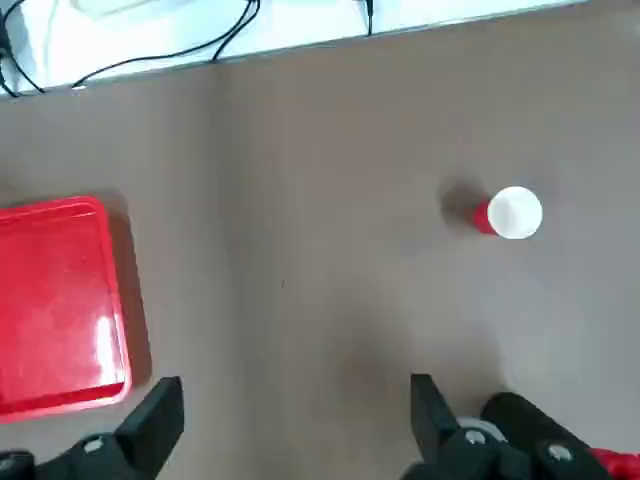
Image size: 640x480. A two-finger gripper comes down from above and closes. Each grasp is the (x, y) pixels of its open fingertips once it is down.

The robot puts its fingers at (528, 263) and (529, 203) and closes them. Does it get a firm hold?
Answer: No

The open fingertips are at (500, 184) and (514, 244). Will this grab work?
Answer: Yes

